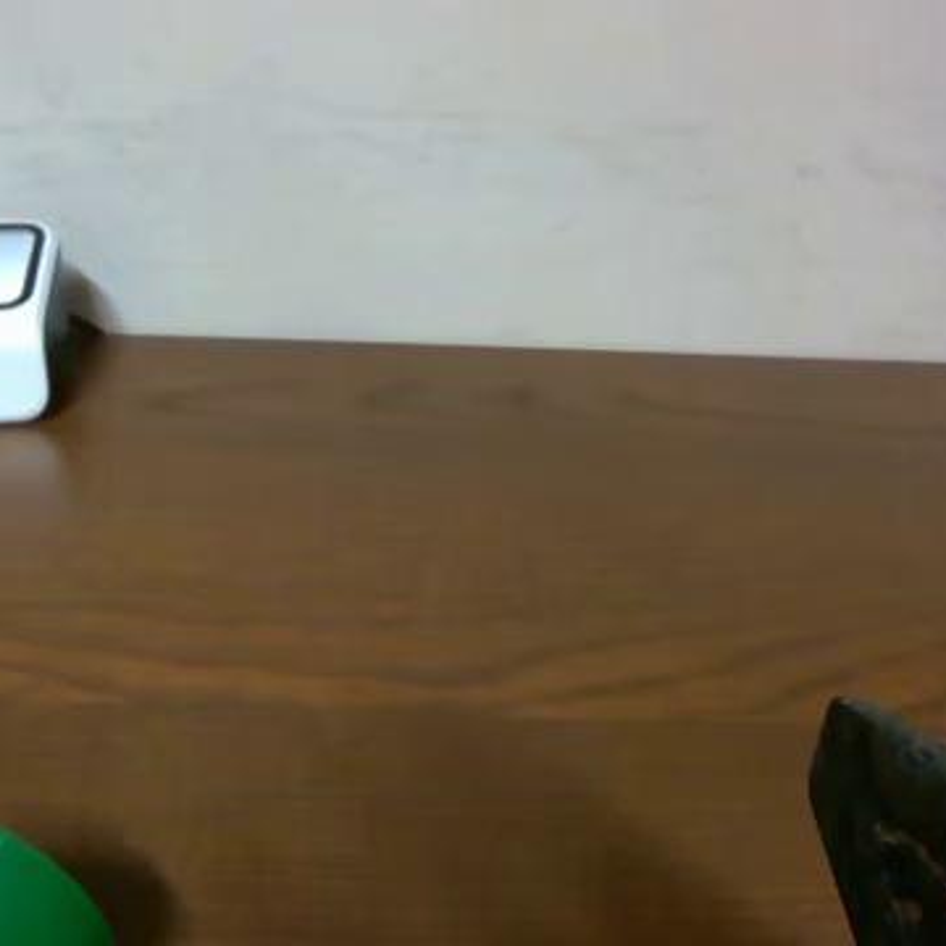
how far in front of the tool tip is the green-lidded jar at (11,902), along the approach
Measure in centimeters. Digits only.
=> 6.0
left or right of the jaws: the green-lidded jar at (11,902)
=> left
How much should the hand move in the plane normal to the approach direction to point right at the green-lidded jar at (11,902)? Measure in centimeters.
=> left 8.0, then down 9.6
